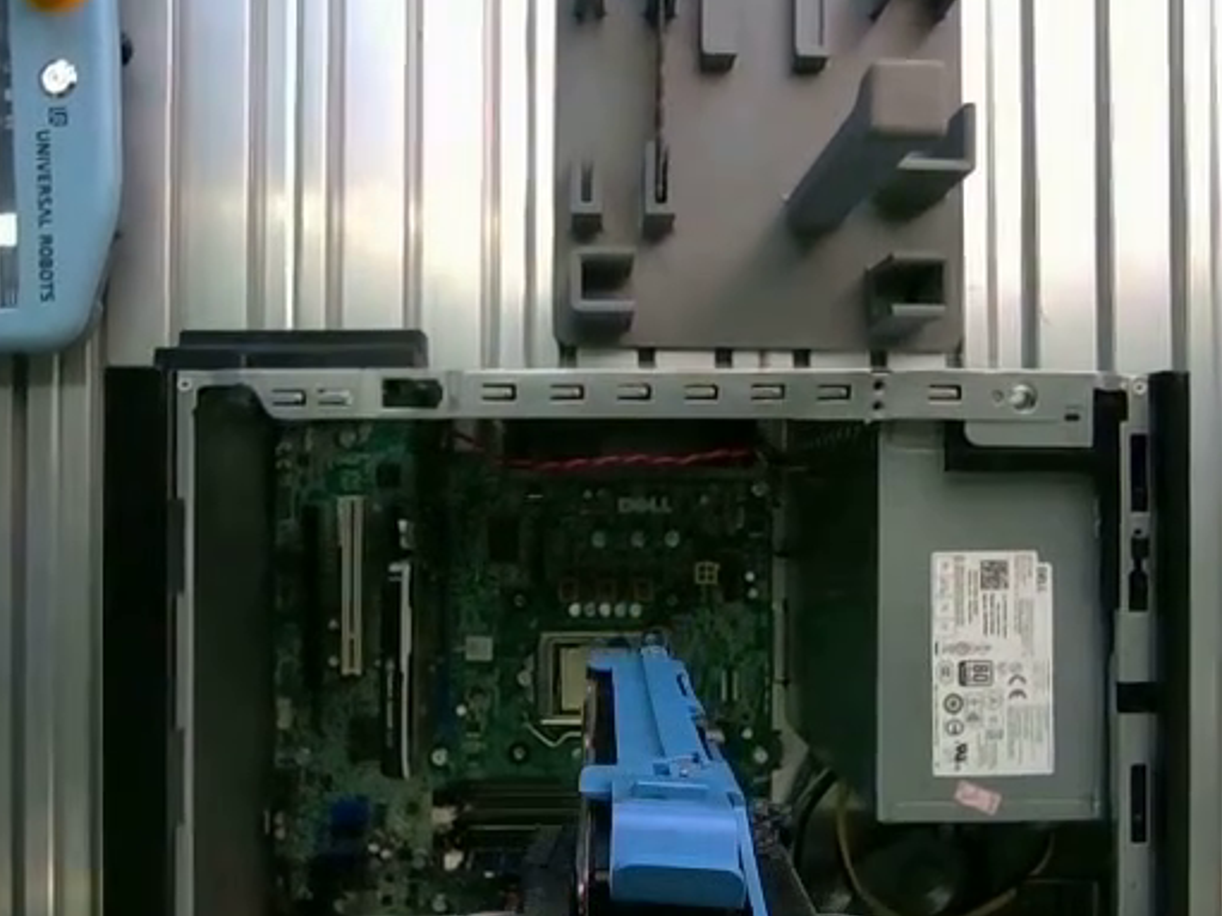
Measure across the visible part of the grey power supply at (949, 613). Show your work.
True size: about 12.1 cm
Endpoints: (949, 469), (949, 819)
Apparent size = 819 - 469 = 350 px
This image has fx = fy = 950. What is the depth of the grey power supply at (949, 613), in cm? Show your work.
Depth = focal length * true size / apparent size = 950 * 12.1 / 350 = 32.8 cm
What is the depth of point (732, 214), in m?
0.475
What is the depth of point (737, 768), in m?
0.464
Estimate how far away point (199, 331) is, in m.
0.342
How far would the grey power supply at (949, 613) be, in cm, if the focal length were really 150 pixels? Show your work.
Depth = focal length * true size / apparent size = 150 * 12.1 / 350 = 5.2 cm
